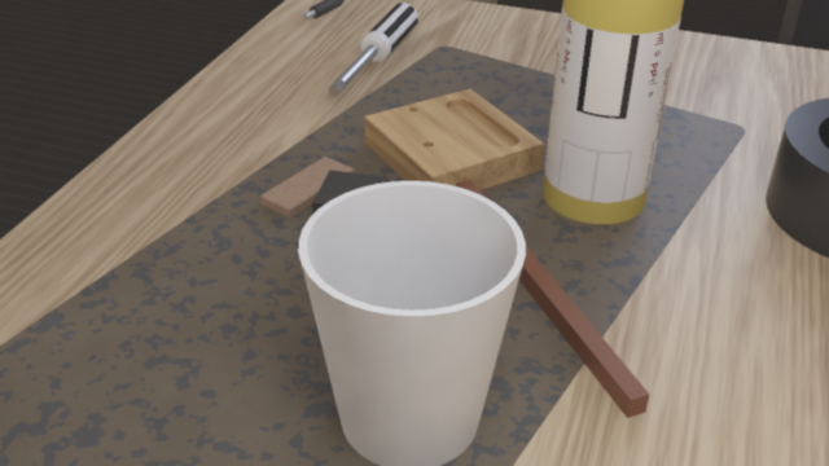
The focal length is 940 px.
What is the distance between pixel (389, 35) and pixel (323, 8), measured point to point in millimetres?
about 98 millimeters
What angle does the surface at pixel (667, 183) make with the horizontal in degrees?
about 0 deg
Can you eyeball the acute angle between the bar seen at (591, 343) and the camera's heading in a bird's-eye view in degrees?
about 22 deg
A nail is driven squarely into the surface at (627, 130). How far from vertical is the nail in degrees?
about 90 deg
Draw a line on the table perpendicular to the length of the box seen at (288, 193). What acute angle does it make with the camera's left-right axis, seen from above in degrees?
about 37 deg
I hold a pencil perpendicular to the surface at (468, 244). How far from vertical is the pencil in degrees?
about 82 deg
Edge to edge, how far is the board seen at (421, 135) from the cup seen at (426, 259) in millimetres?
about 132 millimeters
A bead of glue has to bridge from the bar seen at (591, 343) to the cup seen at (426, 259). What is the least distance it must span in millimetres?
about 56 millimeters
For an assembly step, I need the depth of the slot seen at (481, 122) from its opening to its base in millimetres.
about 5 millimeters
